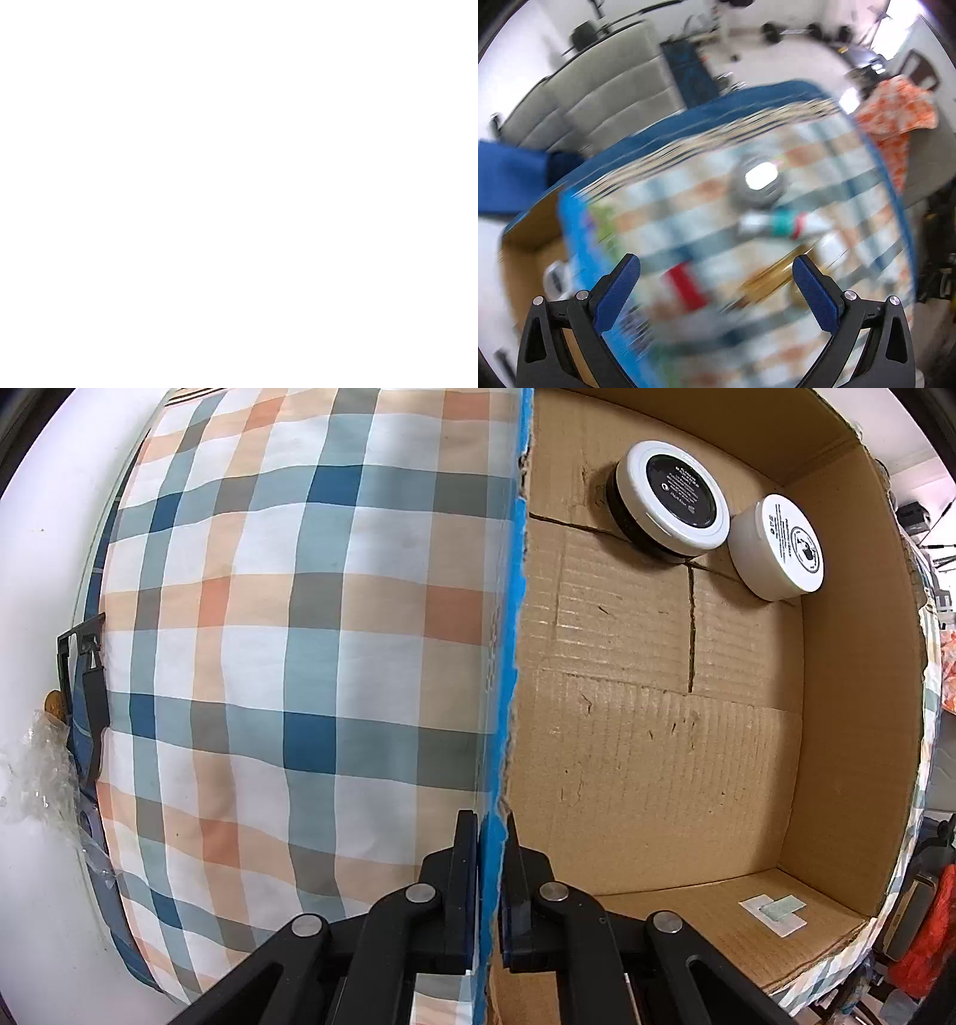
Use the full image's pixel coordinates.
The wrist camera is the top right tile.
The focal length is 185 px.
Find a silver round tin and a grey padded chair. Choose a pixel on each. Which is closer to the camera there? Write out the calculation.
Silver round tin: at (757, 182), depth ≈ 22.5 cm
Grey padded chair: at (603, 99), depth ≈ 48.2 cm
Comparison: 22.5 < 48.2
Answer: silver round tin
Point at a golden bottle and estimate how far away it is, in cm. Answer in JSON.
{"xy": [774, 276], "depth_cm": 23.7}
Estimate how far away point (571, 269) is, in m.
0.22
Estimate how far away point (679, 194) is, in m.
0.27
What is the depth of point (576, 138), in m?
0.62
